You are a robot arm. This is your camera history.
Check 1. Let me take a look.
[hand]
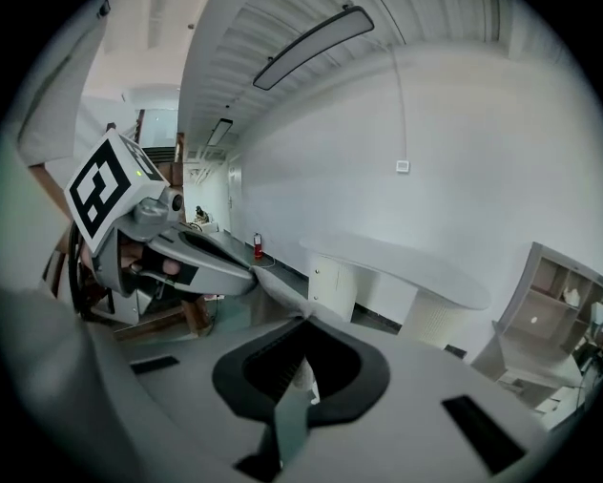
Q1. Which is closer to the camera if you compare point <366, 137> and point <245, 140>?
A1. point <366, 137>

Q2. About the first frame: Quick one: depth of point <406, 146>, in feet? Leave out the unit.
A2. 2.5

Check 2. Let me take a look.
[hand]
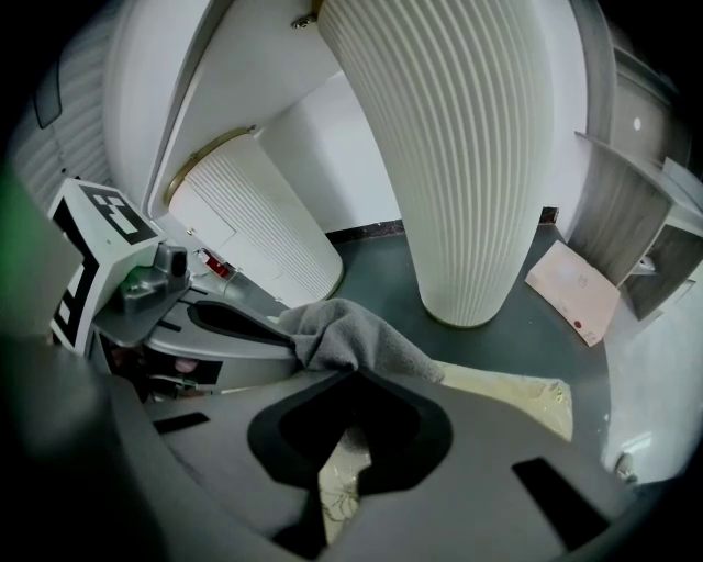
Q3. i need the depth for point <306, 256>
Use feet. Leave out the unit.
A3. 2.1

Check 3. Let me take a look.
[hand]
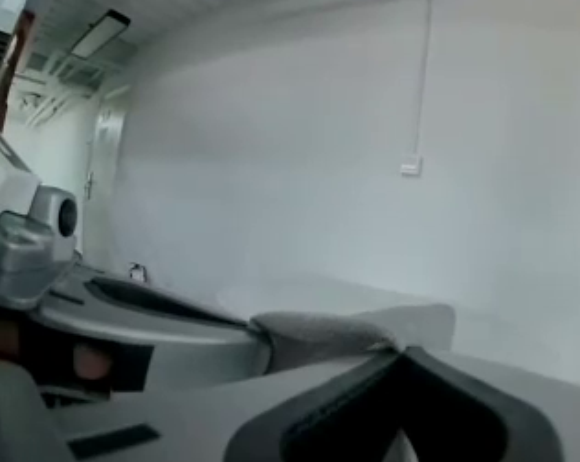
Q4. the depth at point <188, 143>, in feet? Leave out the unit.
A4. 6.6

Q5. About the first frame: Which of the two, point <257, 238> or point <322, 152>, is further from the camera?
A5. point <257, 238>

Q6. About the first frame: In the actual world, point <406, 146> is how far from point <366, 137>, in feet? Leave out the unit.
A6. 1.1

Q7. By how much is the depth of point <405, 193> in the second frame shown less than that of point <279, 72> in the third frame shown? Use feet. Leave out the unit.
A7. 4.2

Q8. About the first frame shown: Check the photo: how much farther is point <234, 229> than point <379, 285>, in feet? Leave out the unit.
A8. 7.6

